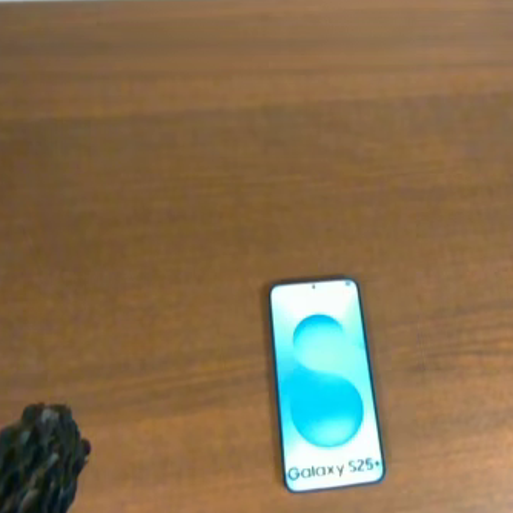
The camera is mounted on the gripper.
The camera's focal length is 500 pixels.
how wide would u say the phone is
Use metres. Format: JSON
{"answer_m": 0.075}
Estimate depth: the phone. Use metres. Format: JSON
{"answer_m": 0.391}
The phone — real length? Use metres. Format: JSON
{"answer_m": 0.161}
